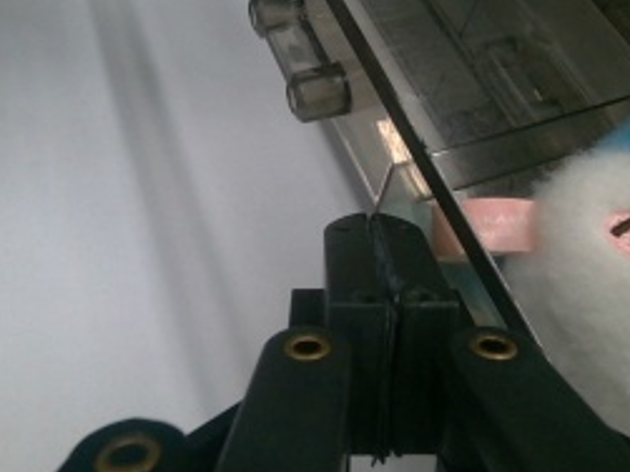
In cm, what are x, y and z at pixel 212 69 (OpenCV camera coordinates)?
(-4.1, -6.7, 21.9)

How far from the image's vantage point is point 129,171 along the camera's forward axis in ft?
0.629

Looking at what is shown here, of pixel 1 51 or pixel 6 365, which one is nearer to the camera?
pixel 6 365

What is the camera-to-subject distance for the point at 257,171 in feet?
0.651

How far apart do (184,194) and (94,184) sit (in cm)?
3.1

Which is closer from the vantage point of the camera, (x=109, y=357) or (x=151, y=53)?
(x=109, y=357)

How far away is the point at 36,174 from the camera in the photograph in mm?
187

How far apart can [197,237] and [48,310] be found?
1.95 inches

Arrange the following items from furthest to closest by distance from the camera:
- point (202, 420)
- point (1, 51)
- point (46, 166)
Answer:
1. point (1, 51)
2. point (46, 166)
3. point (202, 420)

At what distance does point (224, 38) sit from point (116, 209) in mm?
90

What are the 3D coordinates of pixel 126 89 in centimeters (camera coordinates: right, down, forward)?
(-7.2, -5.7, 20.9)

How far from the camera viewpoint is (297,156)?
0.204 meters

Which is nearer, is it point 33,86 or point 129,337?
point 129,337

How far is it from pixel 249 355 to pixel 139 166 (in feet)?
0.258

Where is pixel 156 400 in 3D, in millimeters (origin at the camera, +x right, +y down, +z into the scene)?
(-45, 47, 158)

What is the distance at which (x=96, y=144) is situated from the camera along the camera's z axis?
196 mm

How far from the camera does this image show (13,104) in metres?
0.199

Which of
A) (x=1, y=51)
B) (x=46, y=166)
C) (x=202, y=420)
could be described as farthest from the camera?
(x=1, y=51)

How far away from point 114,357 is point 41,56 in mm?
126

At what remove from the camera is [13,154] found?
19.0cm

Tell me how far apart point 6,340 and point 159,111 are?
0.095 meters

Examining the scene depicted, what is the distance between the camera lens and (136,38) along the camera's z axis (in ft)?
0.727

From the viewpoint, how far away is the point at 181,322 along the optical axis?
169mm
